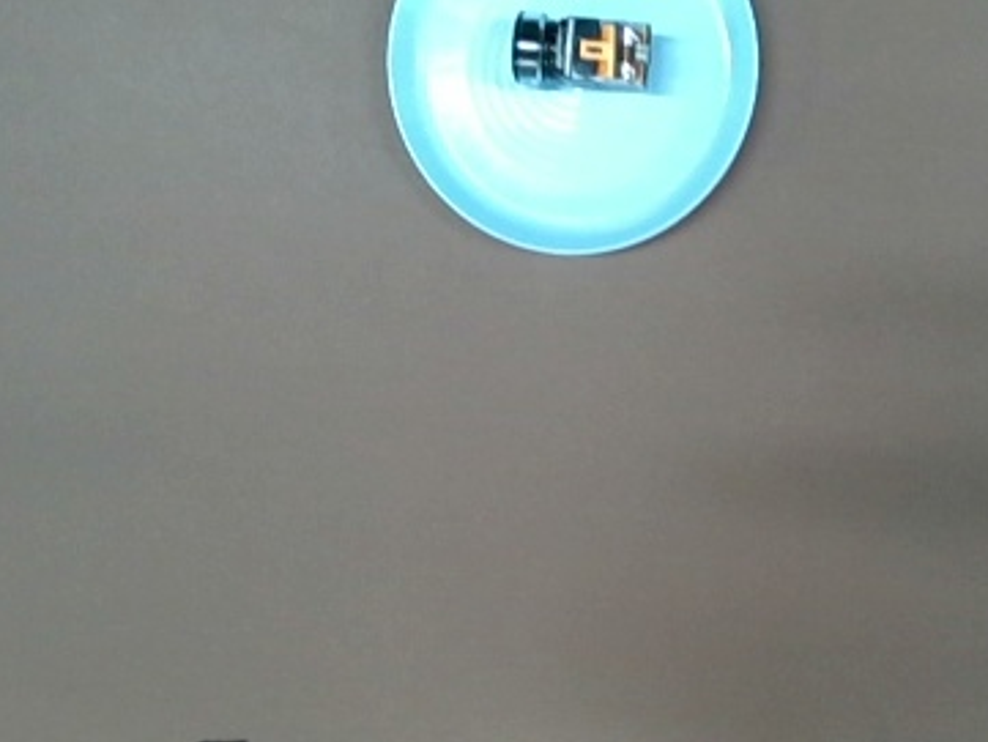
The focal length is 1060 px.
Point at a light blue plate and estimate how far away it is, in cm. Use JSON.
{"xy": [554, 171], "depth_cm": 54.6}
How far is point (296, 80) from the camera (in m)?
0.547
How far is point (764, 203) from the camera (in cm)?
55.2
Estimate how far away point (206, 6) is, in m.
0.541
